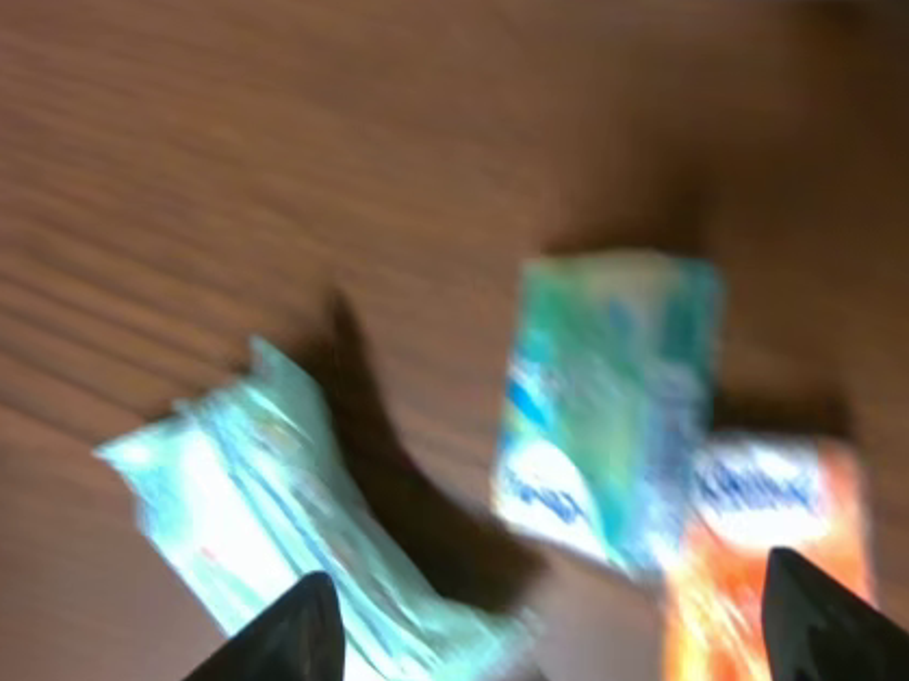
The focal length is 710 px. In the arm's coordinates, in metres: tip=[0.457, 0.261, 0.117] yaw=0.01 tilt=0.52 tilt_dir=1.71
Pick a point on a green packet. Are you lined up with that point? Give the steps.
Green packet: at (252, 515)
Spot straight below the gripper: (558, 536)
Gap right in the picture ≈ -0.083 m
Gap up in the picture ≈ 0.003 m
Picture right, in the arm's axes = (cos(yaw), sin(yaw)) = (cos(0.01), sin(0.01)) = (1.000, 0.010)
Picture up, in the arm's axes = (-sin(yaw), cos(yaw)) = (-0.010, 1.000)
Move = gap right × picture right + gap up × picture up = -0.083 × (1.000, 0.010) + 0.003 × (-0.010, 1.000) = (-0.083, 0.002) m
New position = tip + move = (0.457, 0.261) + (-0.083, 0.002) = (0.374, 0.263) m
Length of the move = √((-0.083)² + 0.002²) = 0.083 m
Lined up (within 0.02 m)? 0.083 ≥ 0.02, so no
